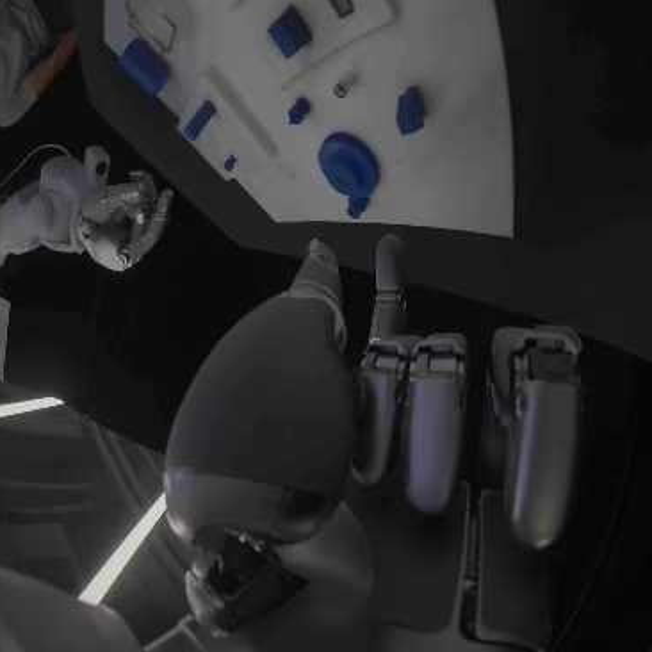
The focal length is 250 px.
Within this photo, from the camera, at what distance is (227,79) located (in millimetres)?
180

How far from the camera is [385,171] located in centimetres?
19.7

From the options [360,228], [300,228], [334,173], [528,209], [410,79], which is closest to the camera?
[410,79]

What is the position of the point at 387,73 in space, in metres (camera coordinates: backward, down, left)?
(-0.120, -0.133, -0.038)

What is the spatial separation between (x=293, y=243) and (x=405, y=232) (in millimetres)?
286

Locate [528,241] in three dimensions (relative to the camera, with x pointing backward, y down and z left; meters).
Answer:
(-0.163, -0.060, -0.182)

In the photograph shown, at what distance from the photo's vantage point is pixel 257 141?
22.9cm

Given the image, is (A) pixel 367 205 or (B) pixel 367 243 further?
(B) pixel 367 243

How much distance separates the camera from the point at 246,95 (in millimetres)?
190

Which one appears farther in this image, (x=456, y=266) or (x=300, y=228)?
(x=300, y=228)

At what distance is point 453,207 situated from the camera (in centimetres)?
18.7

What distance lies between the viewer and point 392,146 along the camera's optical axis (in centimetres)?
17.0

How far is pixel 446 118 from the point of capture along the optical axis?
124 mm

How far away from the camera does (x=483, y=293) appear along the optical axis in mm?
261

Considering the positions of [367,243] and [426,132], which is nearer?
[426,132]

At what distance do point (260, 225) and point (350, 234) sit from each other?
9.88 inches

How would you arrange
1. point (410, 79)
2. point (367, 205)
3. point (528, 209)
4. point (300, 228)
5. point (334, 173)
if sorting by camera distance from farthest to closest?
1. point (300, 228)
2. point (367, 205)
3. point (334, 173)
4. point (528, 209)
5. point (410, 79)

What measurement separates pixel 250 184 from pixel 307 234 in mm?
122

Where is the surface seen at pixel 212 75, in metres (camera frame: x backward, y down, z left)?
(-0.174, -0.197, 0.117)

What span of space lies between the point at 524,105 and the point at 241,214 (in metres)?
0.530

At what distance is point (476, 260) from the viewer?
8.92 inches

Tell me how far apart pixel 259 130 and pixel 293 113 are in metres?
0.074

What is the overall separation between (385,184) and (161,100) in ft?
1.185
